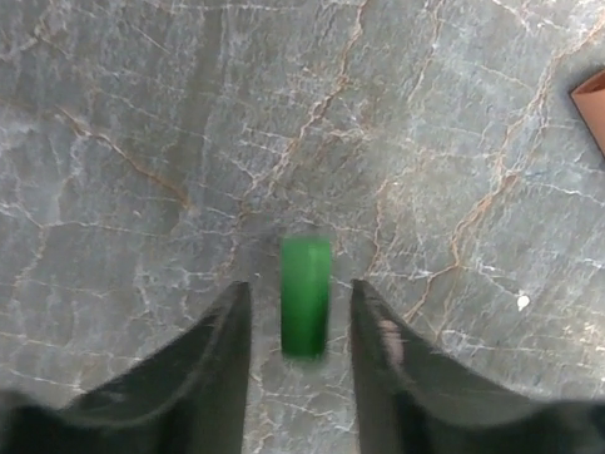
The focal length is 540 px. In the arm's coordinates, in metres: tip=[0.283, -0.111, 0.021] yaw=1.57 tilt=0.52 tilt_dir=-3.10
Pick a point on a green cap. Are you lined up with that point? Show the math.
Green cap: at (305, 251)
Spot straight below the gripper: (300, 292)
Gap right in the picture: about 0.001 m
Gap up in the picture: about 0.013 m
Picture right, in the arm's axes = (cos(yaw), sin(yaw)) = (cos(1.57), sin(1.57)) = (0.001, 1.000)
Picture up, in the arm's axes = (-sin(yaw), cos(yaw)) = (-1.000, 0.001)
Move = gap right * picture right + gap up * picture up = 0.001 * (0.001, 1.000) + 0.013 * (-1.000, 0.001) = (-0.013, 0.001) m
Target = tip + move = (0.283, -0.111) + (-0.013, 0.001) = (0.270, -0.110) m
Distance to move = sqrt((-0.013)^2 + 0.001^2) = 0.013 m
Lined up (within 0.02 m)? 0.013 < 0.02, so yes
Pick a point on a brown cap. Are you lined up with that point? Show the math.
Brown cap: at (603, 98)
Spot straight below the gripper: (300, 292)
Gap right in the picture: about 0.075 m
Gap up in the picture: about 0.052 m
Picture right, in the arm's axes = (cos(yaw), sin(yaw)) = (cos(1.57), sin(1.57)) = (0.001, 1.000)
Picture up, in the arm's axes = (-sin(yaw), cos(yaw)) = (-1.000, 0.001)
Move = gap right * picture right + gap up * picture up = 0.075 * (0.001, 1.000) + 0.052 * (-1.000, 0.001) = (-0.052, 0.075) m
Target = tip + move = (0.283, -0.111) + (-0.052, 0.075) = (0.231, -0.036) m
Distance to move = sqrt((-0.052)^2 + 0.075^2) = 0.091 m
Lined up (within 0.02 m)? 0.091 >= 0.02, so no
